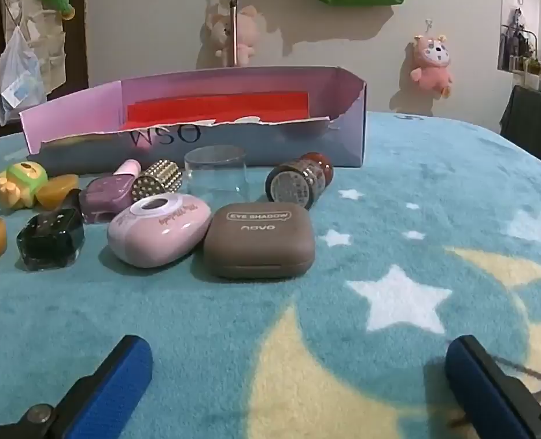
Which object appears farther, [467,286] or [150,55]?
[150,55]

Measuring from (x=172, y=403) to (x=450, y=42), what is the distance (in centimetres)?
151.6

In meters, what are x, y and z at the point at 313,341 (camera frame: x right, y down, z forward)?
(0.015, 0.043, 0.119)

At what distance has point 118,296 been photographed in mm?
145

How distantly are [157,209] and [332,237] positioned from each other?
8.9 centimetres

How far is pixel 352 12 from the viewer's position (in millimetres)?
1164

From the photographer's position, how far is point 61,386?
99 millimetres

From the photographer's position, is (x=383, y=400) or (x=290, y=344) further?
(x=290, y=344)

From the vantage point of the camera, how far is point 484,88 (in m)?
1.231

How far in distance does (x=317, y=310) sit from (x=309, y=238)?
0.033 meters

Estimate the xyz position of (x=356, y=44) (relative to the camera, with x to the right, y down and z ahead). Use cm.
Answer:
(31.7, -68.0, 122.3)

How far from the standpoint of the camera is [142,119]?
469 millimetres

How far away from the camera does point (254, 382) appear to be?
10.4 cm

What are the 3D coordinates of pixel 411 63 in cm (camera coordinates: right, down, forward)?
(54.3, -62.7, 123.1)

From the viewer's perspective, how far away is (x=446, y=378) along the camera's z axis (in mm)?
98

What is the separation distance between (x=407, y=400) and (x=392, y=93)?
140.1 cm

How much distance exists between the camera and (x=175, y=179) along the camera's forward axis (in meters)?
0.225

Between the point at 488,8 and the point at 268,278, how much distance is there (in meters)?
1.561

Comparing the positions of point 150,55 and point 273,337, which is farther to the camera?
point 150,55

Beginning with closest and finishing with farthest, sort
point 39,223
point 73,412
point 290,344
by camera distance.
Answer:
point 73,412, point 290,344, point 39,223

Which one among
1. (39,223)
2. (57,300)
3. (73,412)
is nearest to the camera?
(73,412)

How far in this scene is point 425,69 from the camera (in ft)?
3.806

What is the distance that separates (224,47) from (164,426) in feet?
4.260
